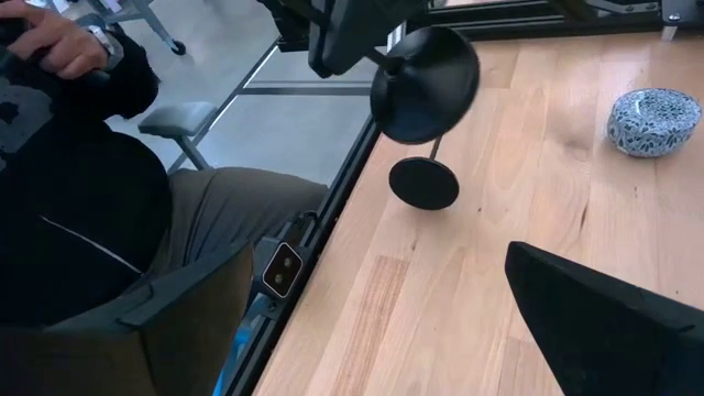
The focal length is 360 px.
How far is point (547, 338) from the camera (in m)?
0.09
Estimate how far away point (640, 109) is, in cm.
31.4
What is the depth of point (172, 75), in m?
2.83
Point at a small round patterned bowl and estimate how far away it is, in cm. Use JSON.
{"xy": [656, 113], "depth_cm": 30.6}
